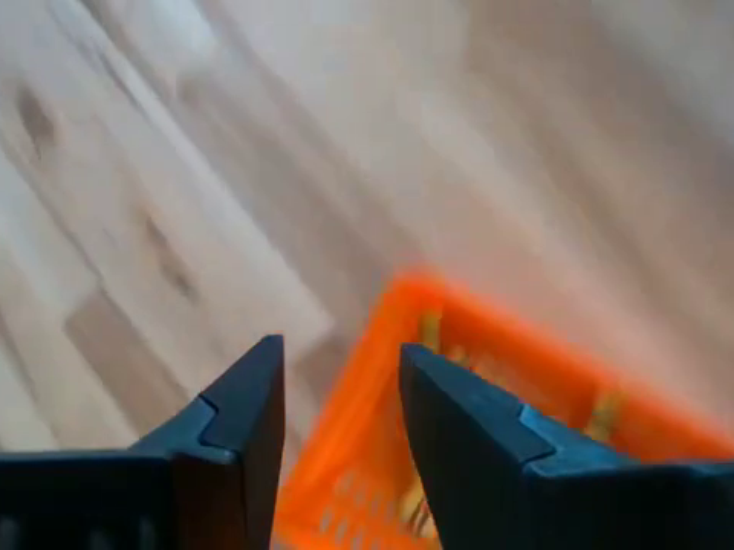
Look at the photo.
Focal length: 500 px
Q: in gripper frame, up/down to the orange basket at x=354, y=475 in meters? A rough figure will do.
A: 0.09 m down
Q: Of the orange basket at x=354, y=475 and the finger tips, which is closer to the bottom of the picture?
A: the orange basket at x=354, y=475
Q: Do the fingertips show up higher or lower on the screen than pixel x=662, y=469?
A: higher
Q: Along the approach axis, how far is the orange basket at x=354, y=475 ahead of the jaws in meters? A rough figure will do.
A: around 0.06 m
